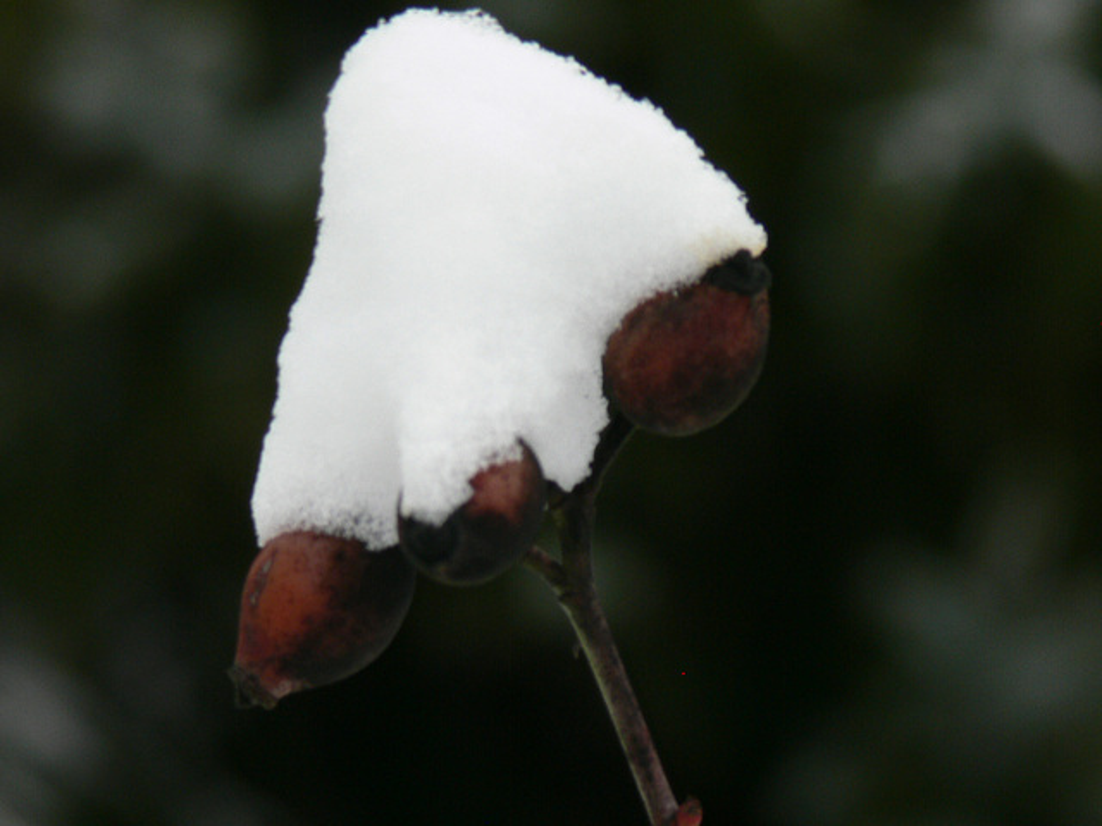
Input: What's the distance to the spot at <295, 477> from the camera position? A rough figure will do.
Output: ~15cm
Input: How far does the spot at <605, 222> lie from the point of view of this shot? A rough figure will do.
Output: ~14cm
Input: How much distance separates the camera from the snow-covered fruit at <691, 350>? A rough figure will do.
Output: ~14cm
